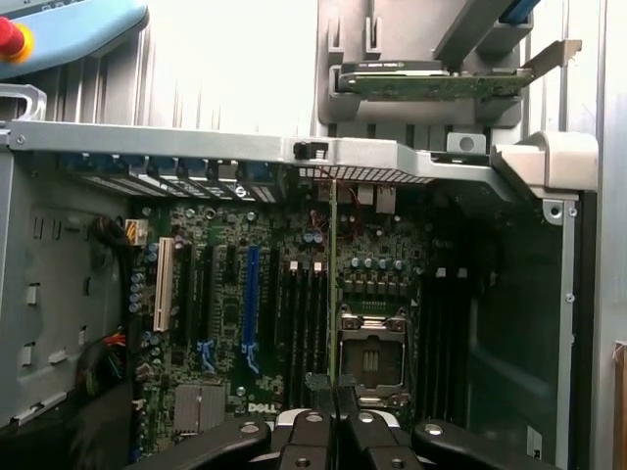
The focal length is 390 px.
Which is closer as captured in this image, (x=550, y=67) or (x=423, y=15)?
(x=550, y=67)

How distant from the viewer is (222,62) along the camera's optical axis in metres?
0.390

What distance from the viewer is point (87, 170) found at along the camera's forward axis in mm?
260

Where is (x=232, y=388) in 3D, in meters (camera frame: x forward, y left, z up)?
(0.360, 0.075, -0.140)

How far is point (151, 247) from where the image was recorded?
1.177 feet

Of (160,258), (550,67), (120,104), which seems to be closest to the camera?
(550,67)

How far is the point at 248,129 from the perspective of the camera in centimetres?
38.5

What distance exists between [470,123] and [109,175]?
13.21 inches

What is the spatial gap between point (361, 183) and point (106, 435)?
0.287 meters

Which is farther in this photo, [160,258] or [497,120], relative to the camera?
[497,120]

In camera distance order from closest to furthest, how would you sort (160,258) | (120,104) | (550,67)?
(550,67)
(160,258)
(120,104)

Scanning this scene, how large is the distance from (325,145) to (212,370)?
246 mm

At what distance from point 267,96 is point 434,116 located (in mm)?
169

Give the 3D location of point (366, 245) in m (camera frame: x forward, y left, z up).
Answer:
(0.368, -0.051, -0.006)

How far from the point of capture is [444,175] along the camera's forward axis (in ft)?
0.776

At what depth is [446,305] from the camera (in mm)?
364

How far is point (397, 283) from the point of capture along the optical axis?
366 mm

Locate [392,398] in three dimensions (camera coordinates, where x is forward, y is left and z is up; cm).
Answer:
(35.7, -7.4, -14.8)

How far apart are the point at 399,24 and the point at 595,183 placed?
0.262m

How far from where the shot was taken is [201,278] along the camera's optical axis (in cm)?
36.3

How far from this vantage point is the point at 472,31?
13.20 inches

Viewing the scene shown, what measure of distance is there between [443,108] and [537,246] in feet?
0.616

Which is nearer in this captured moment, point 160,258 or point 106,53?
point 160,258
